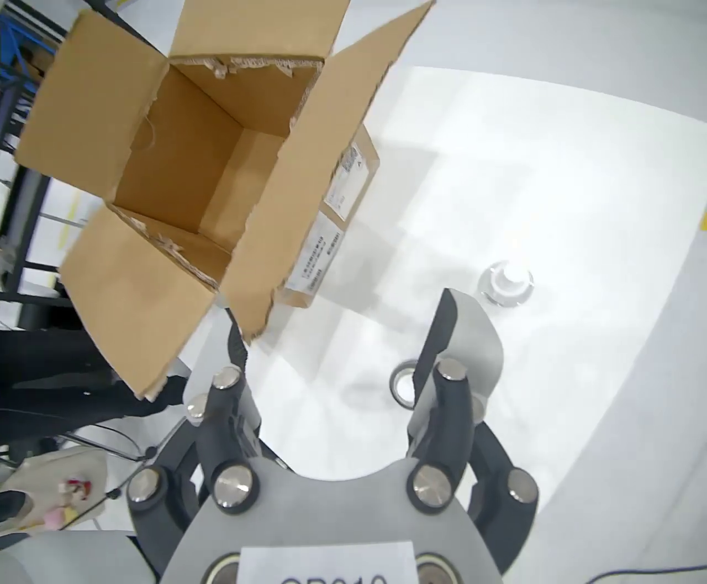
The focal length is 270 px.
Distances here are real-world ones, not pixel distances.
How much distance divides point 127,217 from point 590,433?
59.6cm

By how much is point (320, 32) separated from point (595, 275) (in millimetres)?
367

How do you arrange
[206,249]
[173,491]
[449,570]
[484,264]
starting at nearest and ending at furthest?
1. [449,570]
2. [173,491]
3. [484,264]
4. [206,249]

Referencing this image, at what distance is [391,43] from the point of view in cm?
15.4

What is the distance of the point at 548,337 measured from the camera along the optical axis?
27.1cm

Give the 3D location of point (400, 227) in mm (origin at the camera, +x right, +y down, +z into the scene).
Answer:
(75, -81, 353)

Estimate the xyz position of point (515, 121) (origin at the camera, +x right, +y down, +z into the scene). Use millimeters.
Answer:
(211, -208, 311)

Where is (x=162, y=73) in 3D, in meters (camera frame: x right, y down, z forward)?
(-0.266, -0.321, 0.369)

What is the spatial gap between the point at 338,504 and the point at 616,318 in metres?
0.335

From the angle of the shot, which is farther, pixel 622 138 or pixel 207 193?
pixel 207 193

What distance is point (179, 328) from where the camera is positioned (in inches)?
9.82

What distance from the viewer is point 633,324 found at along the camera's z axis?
242mm

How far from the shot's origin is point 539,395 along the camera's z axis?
26.7 centimetres

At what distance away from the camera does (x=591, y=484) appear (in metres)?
0.243

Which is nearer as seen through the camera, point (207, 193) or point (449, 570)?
point (449, 570)

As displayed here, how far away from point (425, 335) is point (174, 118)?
49.7 cm

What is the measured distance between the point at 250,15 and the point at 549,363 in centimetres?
51.0

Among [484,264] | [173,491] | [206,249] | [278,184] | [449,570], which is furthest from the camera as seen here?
[206,249]

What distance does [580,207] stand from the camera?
275 mm

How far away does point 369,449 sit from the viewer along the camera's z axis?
0.333 meters

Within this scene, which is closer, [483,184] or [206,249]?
[483,184]

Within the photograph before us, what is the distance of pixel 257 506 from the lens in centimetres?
5.5

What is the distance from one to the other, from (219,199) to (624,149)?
59.8cm
